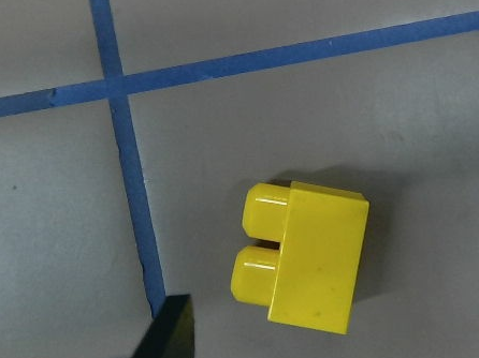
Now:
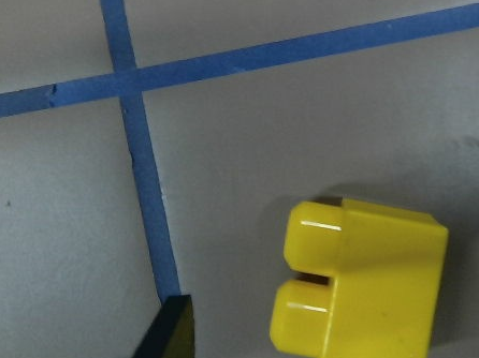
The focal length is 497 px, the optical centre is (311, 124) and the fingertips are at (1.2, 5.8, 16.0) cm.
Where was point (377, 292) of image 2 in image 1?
[315, 251]
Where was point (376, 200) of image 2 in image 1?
[318, 182]
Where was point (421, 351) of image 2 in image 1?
[348, 297]
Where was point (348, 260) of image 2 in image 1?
[292, 228]
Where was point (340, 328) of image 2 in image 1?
[285, 281]
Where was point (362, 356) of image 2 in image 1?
[303, 300]
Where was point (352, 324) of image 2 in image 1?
[295, 278]
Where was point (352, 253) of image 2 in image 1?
[295, 223]
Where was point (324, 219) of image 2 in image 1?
[275, 196]
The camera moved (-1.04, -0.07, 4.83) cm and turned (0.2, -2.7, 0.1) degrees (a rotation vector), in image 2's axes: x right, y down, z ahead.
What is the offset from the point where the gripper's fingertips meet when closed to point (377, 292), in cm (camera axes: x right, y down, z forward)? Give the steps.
Same point in image 1: (315, 251)
Lens distortion: small
Without the rotation = (315, 251) rotated by (-0.2, 2.7, -0.1) degrees = (339, 253)
Parallax in y = 253 − 292 = -39 px
Pixels from centre = 253 − 124 = 129 px
Depth = (focal length × move down − pixels from centre × move ahead) / parallax = (497 × (-0.07) − 129 × 4.83) / (-39) = (-34.79 − 623.07) / (-39) = -657.86 / (-39) = 16.9 cm
Right of the camera = (x − centre x) × depth / focal length = (377 − 311) × 16.9 / 497 = 2.2 cm
Down from the camera = (y − centre y) × depth / focal length = (292 − 124) × 16.9 / 497 = 5.7 cm
Offset = (right, down, depth) − fingertips = (2.2, 5.7, 16.9) − (1.2, 5.8, 16.0) = (1.0, -0.1, 0.9) cm
If I closed now, would that point be between the fingertips? maybe
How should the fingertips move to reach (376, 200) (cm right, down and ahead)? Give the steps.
Same point in image 1: (318, 182)
Lens distortion: small
Without the rotation = (318, 182) rotated by (-0.2, 2.7, -0.1) degrees = (342, 184)
Parallax in x = 342 − 376 = -34 px
Pixels from centre = 342 − 311 = 31 px
Depth = (focal length × move right − pixels from centre × move ahead) / parallax = (497 × (-1.04) − 31 × 4.83) / (-34) = (-516.88 − 149.73) / (-34) = -666.61 / (-34) = 19.6 cm
Right of the camera = (x − centre x) × depth / focal length = (376 − 311) × 19.6 / 497 = 2.6 cm
Down from the camera = (y − centre y) × depth / focal length = (200 − 124) × 19.6 / 497 = 3.0 cm
Offset = (right, down, depth) − fingertips = (2.6, 3.0, 19.6) − (1.2, 5.8, 16.0) = (1.4, -2.8, 3.6) cm
If I closed now, would that point be between the fingertips? no
